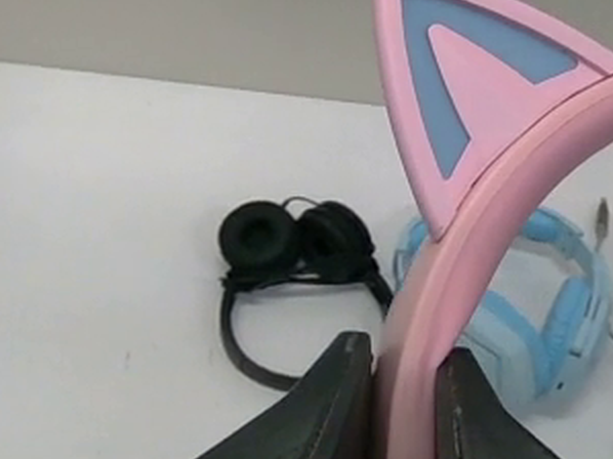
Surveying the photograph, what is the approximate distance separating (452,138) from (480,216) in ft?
0.047

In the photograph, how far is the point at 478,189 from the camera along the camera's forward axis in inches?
5.32

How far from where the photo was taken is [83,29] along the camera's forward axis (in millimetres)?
798

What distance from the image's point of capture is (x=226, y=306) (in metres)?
0.677

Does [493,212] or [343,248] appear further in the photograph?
[343,248]

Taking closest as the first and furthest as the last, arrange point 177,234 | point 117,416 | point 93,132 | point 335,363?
point 335,363 → point 117,416 → point 177,234 → point 93,132

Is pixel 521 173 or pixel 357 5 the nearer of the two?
pixel 521 173

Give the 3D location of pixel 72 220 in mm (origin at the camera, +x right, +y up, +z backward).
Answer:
(-196, 7, -730)

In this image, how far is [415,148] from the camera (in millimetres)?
136

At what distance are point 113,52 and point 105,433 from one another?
38.1 cm

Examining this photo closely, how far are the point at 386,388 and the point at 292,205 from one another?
2.117 ft

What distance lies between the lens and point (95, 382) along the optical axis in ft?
2.107

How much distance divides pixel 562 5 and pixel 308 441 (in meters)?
0.769

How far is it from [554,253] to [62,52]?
514mm

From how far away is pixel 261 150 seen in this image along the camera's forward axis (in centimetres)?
81.5

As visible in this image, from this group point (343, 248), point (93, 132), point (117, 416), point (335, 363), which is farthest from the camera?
point (93, 132)

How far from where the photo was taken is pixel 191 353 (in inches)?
26.33

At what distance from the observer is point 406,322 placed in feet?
0.436

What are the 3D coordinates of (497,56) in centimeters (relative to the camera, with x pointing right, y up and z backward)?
(3.4, 3.1, -14.3)

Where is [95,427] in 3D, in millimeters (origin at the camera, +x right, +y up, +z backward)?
(-154, -147, -621)

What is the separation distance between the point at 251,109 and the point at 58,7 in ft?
0.644

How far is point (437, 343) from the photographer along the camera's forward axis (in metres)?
0.132

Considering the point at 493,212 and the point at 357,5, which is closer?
the point at 493,212
